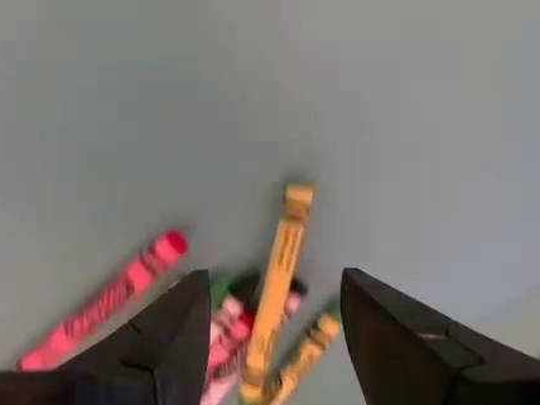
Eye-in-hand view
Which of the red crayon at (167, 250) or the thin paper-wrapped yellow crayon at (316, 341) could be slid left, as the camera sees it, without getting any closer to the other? the red crayon
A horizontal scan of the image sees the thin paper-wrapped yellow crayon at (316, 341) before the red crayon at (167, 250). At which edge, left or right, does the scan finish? left
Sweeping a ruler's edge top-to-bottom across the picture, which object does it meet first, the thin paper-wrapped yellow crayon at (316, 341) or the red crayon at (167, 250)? the red crayon
